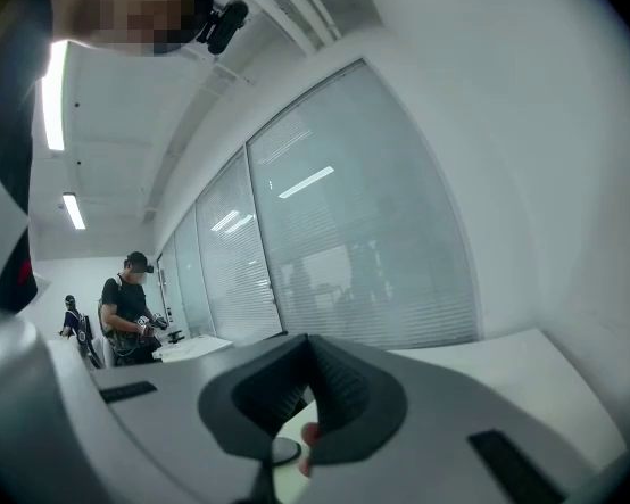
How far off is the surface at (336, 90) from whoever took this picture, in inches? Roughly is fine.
31in.
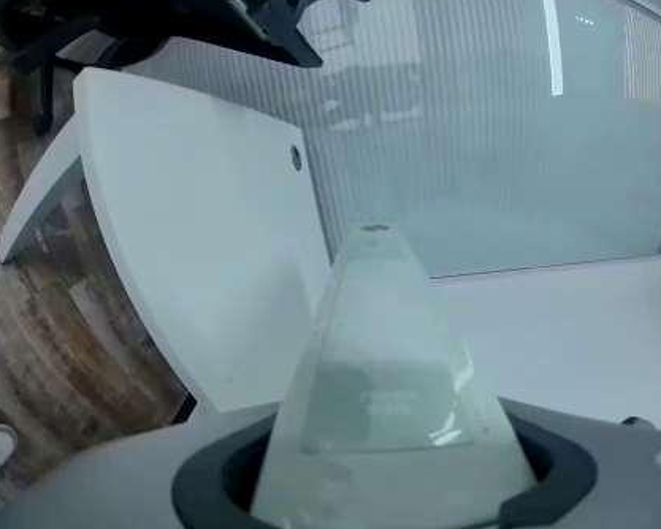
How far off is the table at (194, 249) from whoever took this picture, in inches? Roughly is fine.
11in.
